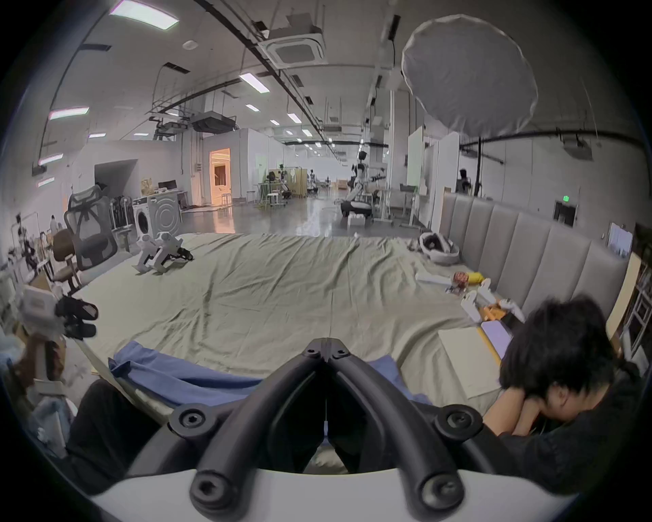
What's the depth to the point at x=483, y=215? Somewhere near 66.2cm.
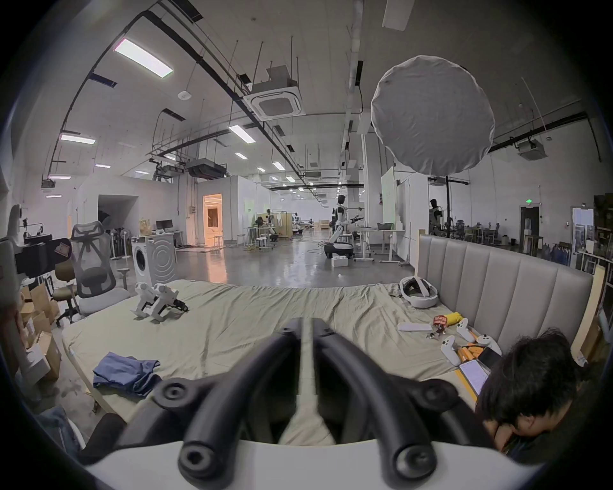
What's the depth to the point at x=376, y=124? Somewhere near 98.7cm.
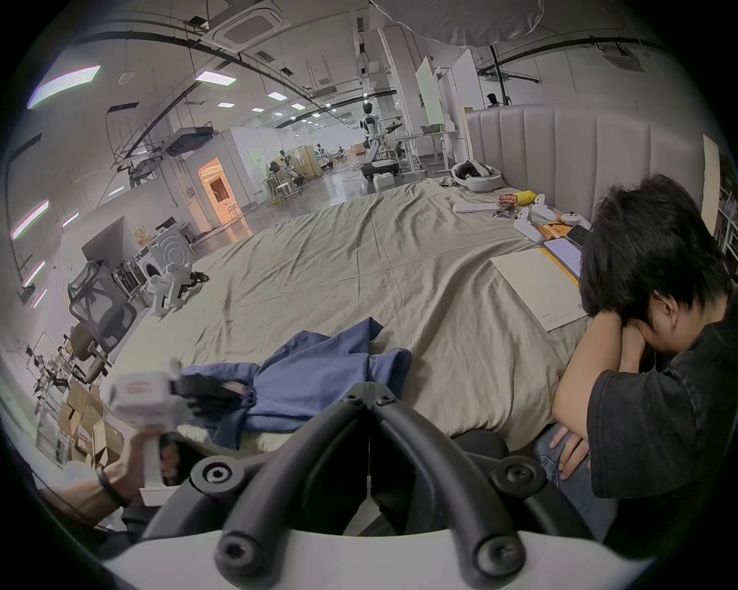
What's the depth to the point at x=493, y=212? Somewhere near 57.8cm.
